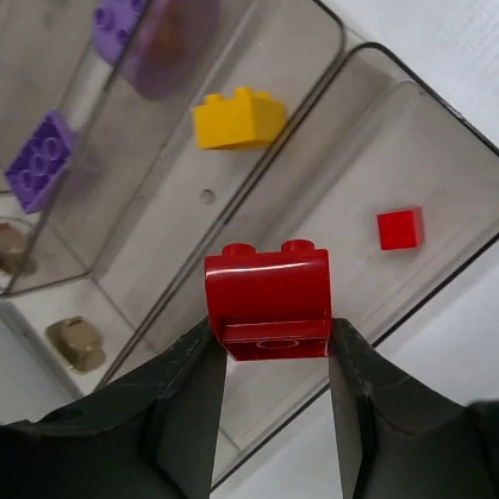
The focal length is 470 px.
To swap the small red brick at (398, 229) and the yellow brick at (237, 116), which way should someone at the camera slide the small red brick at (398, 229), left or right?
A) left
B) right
A) left
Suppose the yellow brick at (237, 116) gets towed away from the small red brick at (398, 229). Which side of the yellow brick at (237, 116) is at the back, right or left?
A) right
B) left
A) right
